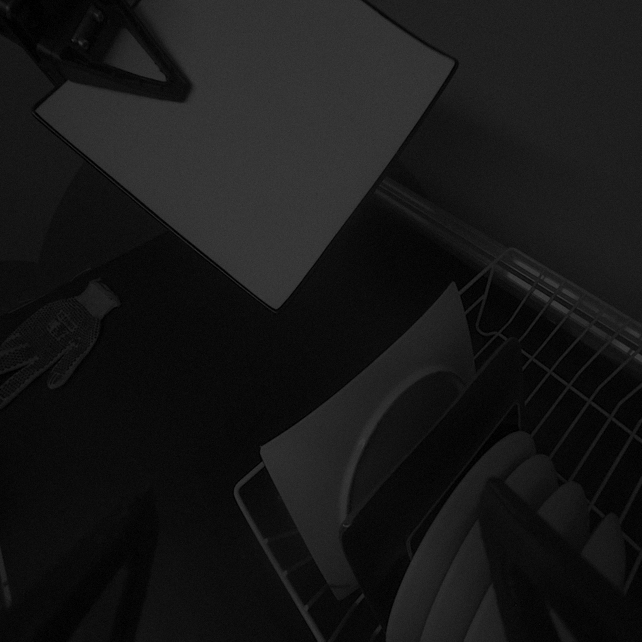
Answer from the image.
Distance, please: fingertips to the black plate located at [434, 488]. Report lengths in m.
about 0.185m

